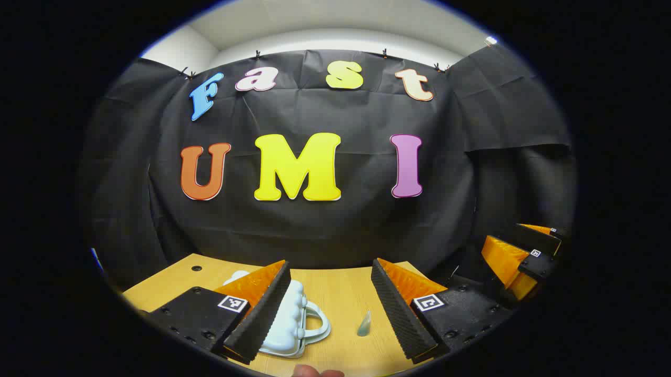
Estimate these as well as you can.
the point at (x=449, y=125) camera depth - 71 centimeters
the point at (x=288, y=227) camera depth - 65 centimeters
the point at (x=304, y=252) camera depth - 66 centimeters
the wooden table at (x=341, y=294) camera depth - 48 centimeters
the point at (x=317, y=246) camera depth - 66 centimeters
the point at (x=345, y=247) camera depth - 67 centimeters
